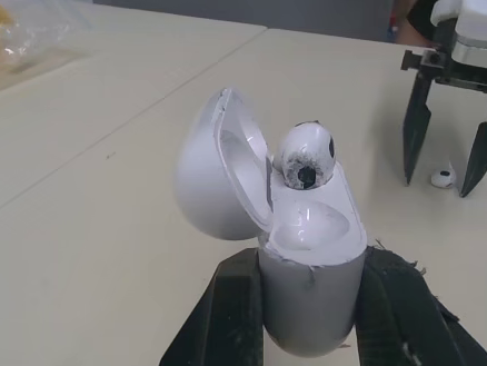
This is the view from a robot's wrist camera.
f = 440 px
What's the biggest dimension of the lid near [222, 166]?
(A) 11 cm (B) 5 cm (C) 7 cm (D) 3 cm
(D) 3 cm

